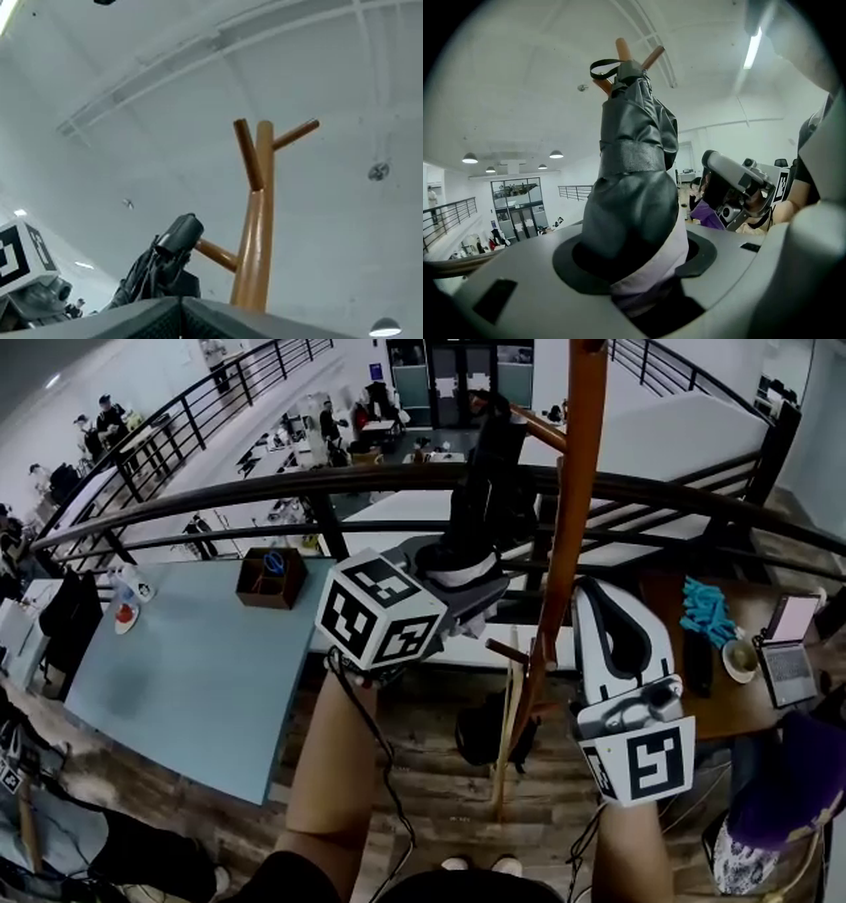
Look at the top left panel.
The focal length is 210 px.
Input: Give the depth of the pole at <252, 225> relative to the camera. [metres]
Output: ~0.23 m
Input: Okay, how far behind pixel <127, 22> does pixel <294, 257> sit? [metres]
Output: ~1.80 m
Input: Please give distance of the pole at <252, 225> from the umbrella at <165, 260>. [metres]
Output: ~0.10 m
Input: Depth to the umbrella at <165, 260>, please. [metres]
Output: ~0.20 m
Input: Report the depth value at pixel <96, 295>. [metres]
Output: ~4.84 m
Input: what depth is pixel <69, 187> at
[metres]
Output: ~3.43 m
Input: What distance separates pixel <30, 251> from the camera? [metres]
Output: ~0.14 m
